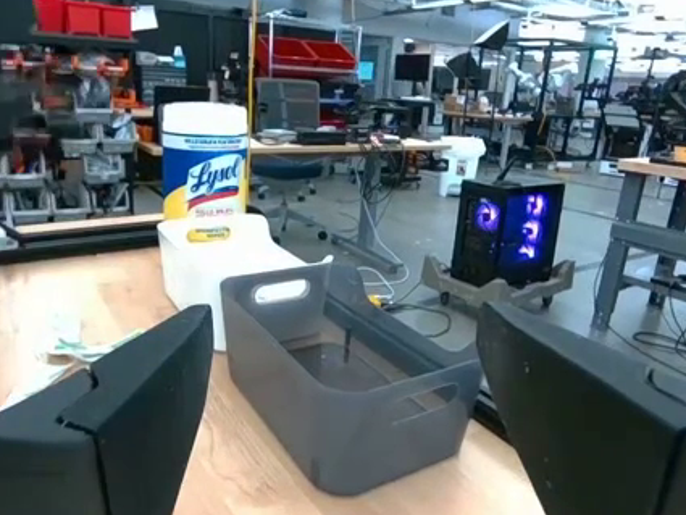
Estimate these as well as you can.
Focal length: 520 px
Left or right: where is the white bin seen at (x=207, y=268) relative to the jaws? Left, judging by the image.
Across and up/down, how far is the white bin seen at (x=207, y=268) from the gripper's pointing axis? It's 9.9 centimetres left and 16.4 centimetres down in the gripper's frame.
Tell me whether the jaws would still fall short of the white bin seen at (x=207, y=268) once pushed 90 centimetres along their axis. No.
